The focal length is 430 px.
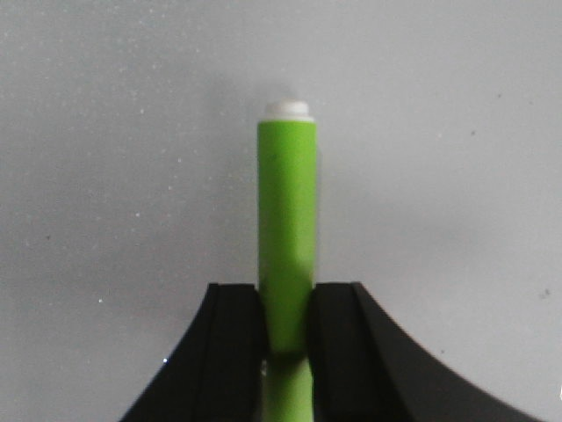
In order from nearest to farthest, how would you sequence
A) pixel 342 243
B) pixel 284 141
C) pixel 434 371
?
pixel 434 371 → pixel 284 141 → pixel 342 243

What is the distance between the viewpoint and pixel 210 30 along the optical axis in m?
0.109

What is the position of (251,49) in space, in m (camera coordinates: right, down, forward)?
(-0.007, -0.038, 0.111)

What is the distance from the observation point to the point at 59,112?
10.9 cm

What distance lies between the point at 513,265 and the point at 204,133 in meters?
0.093

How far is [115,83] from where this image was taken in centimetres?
10.9

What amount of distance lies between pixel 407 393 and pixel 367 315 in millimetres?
23

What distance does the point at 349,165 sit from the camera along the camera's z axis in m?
0.116

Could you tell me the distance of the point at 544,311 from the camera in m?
0.125

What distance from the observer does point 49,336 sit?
0.378 ft

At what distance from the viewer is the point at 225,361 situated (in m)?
0.081

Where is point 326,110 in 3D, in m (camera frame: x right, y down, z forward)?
(0.013, -0.024, 0.114)

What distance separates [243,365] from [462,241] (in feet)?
0.240

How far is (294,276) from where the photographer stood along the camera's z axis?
10.3cm

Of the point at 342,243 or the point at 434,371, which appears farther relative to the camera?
the point at 342,243

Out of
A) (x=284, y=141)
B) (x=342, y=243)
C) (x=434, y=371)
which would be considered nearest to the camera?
(x=434, y=371)

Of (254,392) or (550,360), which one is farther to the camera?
(550,360)

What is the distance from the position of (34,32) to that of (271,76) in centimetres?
5.9

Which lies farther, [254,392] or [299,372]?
[299,372]

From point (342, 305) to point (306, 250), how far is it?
0.015 meters

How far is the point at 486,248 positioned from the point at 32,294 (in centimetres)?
12.3

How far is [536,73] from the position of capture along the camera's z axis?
0.117 m

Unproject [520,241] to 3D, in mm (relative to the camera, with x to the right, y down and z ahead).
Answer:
(68, 11, 122)
